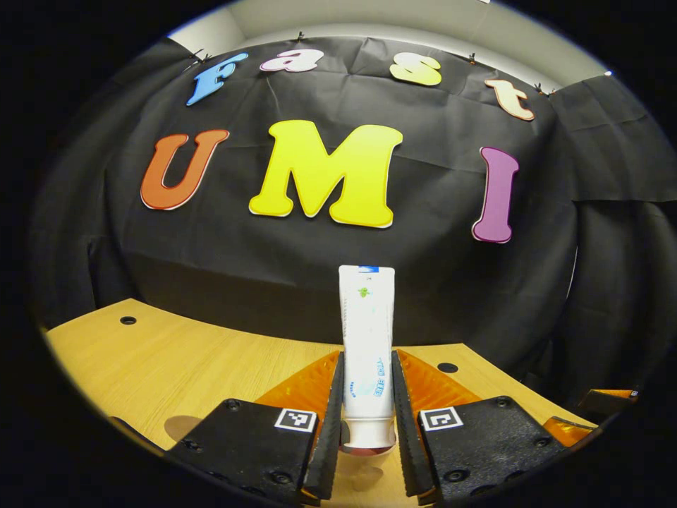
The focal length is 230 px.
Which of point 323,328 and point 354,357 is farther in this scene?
point 323,328

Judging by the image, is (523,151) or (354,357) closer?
(354,357)

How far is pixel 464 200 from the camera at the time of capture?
48.6 centimetres

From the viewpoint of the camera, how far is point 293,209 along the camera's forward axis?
493mm

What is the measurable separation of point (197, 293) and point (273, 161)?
41.0 cm

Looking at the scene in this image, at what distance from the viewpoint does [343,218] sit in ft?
1.614

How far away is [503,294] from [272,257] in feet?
2.029

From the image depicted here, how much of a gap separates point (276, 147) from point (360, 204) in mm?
266

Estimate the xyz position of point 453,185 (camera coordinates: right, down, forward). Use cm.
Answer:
(28.4, -20.1, 49.0)

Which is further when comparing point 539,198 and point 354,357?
point 539,198

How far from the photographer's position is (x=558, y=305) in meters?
0.462

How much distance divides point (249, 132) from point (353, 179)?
32.3 cm

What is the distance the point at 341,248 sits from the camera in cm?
49.7

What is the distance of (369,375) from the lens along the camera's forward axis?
0.100 m

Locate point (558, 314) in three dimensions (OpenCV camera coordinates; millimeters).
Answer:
(728, 232, 456)

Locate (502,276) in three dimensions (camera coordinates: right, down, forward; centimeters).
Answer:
(44.9, 6.9, 49.9)

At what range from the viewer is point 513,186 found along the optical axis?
472 millimetres

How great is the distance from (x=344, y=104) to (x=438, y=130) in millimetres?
272

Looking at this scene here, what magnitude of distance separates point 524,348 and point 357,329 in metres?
0.767

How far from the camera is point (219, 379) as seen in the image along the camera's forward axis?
0.967ft

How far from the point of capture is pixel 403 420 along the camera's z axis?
57 mm
